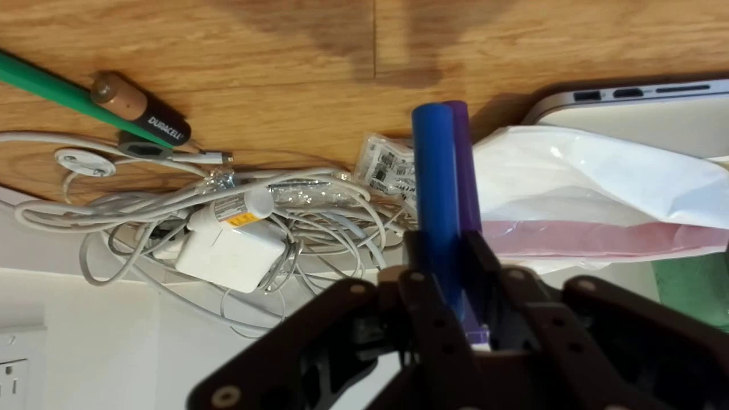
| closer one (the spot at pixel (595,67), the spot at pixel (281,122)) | The spot at pixel (595,67) |
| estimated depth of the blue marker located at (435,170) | 17 cm |
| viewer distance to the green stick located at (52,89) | 17 cm |
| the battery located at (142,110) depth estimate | 18 cm |
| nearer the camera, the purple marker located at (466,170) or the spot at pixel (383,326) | The spot at pixel (383,326) |
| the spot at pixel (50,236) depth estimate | 33 cm |
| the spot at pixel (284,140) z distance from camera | 24 cm |
